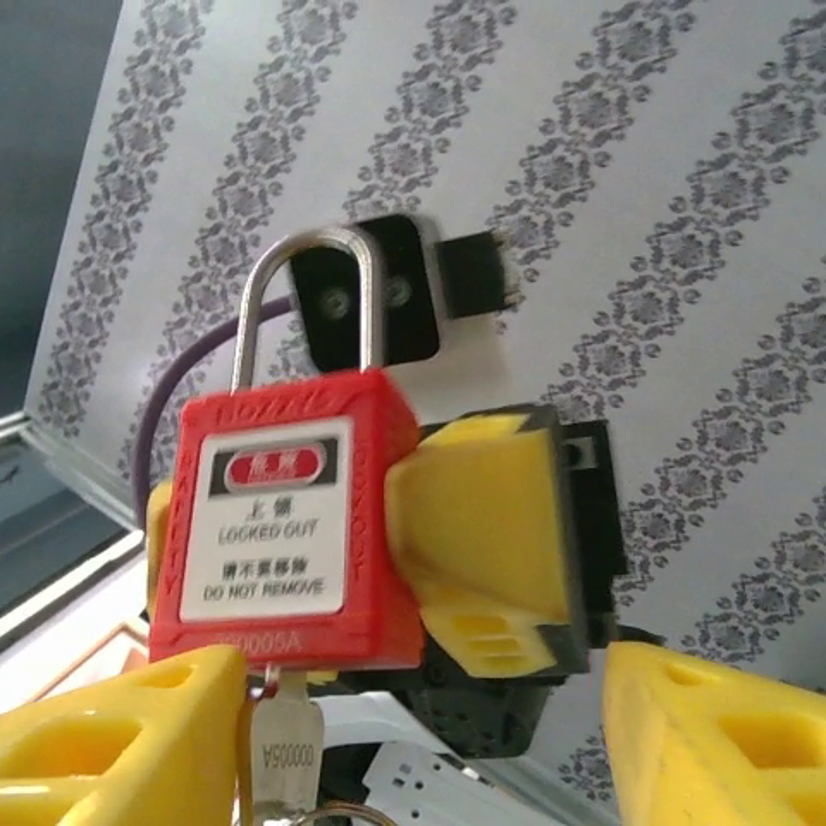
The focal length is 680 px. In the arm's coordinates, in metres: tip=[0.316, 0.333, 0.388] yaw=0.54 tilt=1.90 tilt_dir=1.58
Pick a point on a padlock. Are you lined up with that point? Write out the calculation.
Padlock: pixel (279, 572)
Going straight down, the gripper lands at: (431, 675)
Gap right in the image ≈ -0.002 m
Gap up in the image ≈ 0.007 m
Image right, in the arm's axes = (cos(yaw), sin(yaw)) = (cos(0.54), sin(0.54)) = (0.858, 0.514)
Image up, in the arm's axes = (-sin(yaw), cos(yaw)) = (-0.514, 0.858)
Move = gap right * image right + gap up * image up = -0.002 * (0.858, 0.514) + 0.007 * (-0.514, 0.858) = (-0.005, 0.005) m
New position = tip + move = (0.316, 0.333) + (-0.005, 0.005) = (0.311, 0.338) m
Distance to move = sqrt((-0.005)^2 + 0.005^2) = 0.007 m
Lined up (within 0.02 m)? 0.007 < 0.02, so yes
